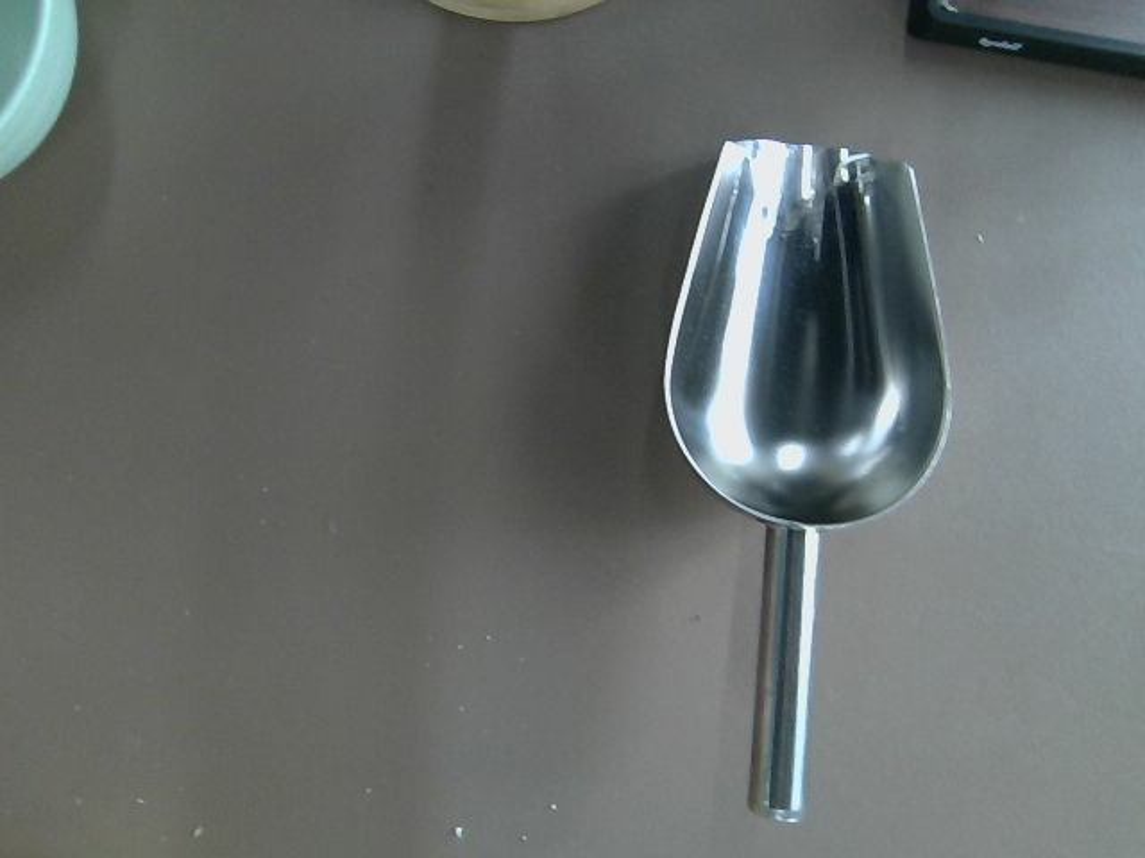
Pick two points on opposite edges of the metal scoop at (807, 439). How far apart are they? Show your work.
Real size ≈ 21.2 cm
Endpoints: (807, 145), (807, 735)
Size in pixels = 735 - 145 = 590 px
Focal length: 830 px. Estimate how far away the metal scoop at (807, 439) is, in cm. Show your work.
Depth = focal length × real size / size in pixels = 830 × 21.2 / 590 = 29.8 cm
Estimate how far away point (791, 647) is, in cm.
26.9
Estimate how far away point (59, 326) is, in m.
0.306
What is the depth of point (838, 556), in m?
0.321
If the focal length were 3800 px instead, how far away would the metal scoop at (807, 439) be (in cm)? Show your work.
Depth = focal length × real size / size in pixels = 3800 × 21.2 / 590 = 136.5 cm
